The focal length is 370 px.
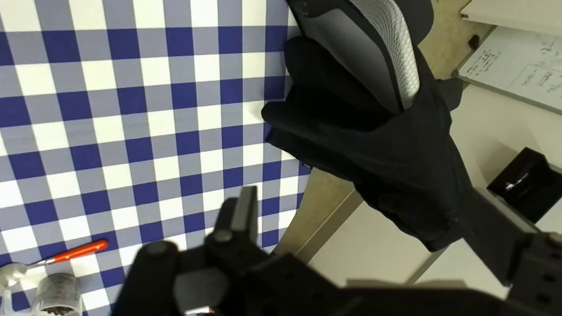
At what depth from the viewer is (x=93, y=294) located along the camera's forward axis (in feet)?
2.45

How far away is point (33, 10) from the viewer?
510 mm

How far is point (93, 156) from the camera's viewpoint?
628 mm

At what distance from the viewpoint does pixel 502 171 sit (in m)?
1.64

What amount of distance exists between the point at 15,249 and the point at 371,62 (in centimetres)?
66.4

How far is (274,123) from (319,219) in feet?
5.28

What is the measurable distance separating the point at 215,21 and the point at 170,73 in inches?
4.47

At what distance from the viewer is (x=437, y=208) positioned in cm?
42.5

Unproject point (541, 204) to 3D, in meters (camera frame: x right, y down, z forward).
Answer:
(1.051, 0.187, 1.468)

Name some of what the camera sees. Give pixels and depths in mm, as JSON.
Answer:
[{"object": "cloth", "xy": [393, 157], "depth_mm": 388}]

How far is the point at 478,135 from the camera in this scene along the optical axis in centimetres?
184.2

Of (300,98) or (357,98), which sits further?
(300,98)

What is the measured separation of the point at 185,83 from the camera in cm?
63.4

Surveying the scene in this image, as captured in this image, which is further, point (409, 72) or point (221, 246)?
point (409, 72)

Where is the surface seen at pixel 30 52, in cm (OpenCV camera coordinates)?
(-35.5, -15.0, 52.9)

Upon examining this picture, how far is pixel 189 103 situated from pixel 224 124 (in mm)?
79

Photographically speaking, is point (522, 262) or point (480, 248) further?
point (480, 248)

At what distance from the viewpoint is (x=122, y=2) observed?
1.790ft
